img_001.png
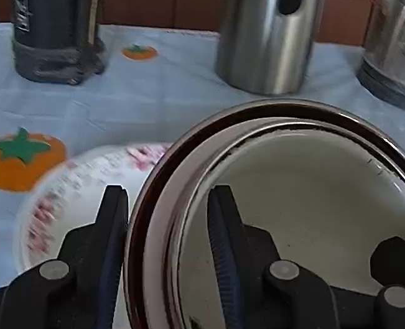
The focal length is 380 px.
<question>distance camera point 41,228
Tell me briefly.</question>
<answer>23.1 centimeters.</answer>
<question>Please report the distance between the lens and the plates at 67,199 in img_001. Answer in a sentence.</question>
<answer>It's about 26.2 centimeters away.</answer>
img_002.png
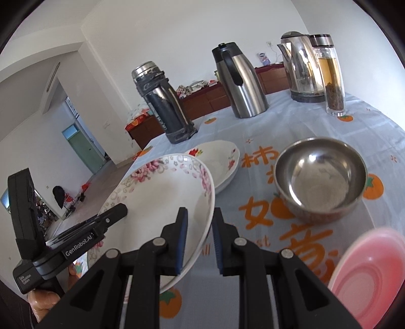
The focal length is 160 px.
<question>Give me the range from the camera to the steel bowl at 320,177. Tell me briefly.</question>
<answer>15.8 centimeters, roughly.</answer>
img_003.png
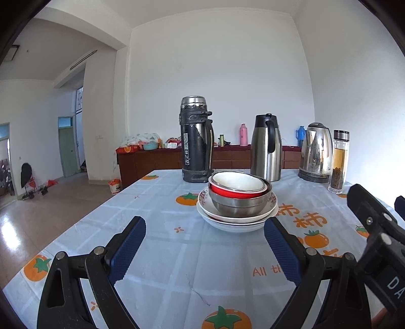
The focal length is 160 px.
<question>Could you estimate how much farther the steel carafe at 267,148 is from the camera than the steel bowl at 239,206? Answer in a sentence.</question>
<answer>It's 24.5 centimeters farther away.</answer>
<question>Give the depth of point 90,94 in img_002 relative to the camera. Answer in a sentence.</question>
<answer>That's 254.9 centimeters.</answer>
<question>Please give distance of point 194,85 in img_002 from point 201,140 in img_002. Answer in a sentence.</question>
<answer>It's about 200.2 centimeters.</answer>
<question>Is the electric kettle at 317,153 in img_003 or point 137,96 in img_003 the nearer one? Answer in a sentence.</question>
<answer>It looks like the electric kettle at 317,153 in img_003 is nearer.</answer>
